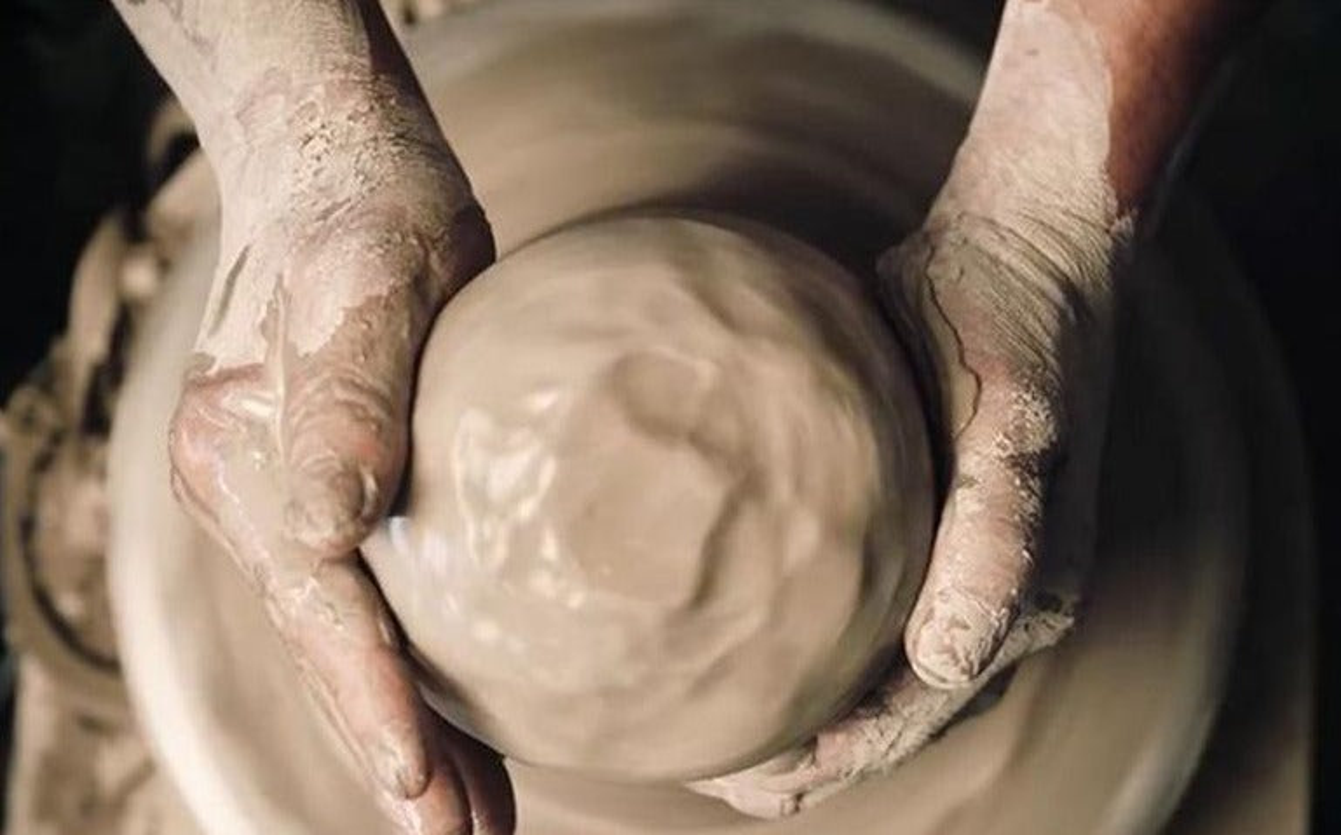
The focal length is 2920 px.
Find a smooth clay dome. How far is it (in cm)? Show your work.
Pixel: (658, 499)
Opposite edges: (537, 760), (778, 237)
Span in the image = sqrt((778 - 537)**2 + (760 - 237)**2) = 576 px
True span ~ 14.0 cm
Depth = focal length * true span / span in the image = 2920 * 14.0 / 576 = 71.0 cm
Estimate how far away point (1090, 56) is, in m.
0.832
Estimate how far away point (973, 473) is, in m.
0.755
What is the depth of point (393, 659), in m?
0.745
